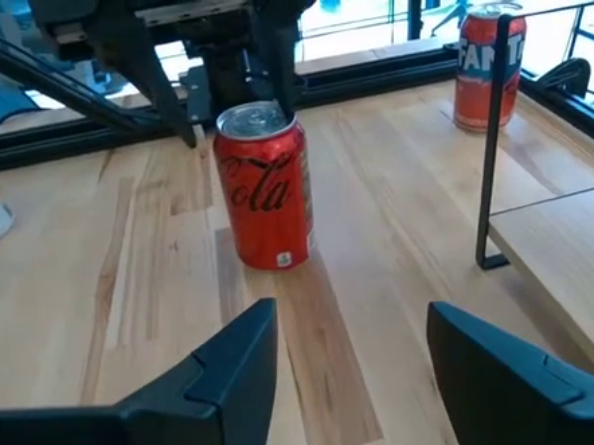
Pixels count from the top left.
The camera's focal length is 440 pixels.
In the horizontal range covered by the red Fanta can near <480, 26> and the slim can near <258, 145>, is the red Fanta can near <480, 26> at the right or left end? Right
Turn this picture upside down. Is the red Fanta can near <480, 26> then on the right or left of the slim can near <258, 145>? Left
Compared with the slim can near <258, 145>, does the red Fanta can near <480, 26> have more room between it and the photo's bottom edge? Yes
